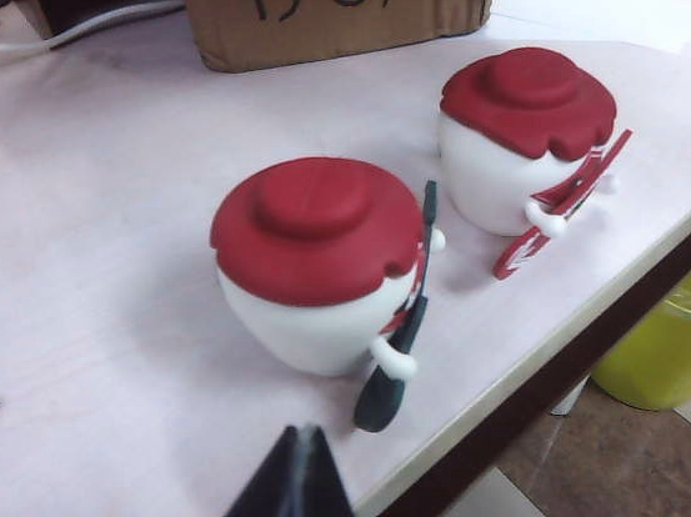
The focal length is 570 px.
Compute the distance along the gripper's forward axis from the finger tips to the red-capped dolls @ (328, 261). I need it in inches. Answer in a sentence. Only counting the approach direction, the red-capped dolls @ (328, 261) are forward of the fingertip plane by 2.7 inches.
Would the tool's pointing direction hit within 0.7 inches of the red-capped dolls @ (328, 261)? Return a boolean. True
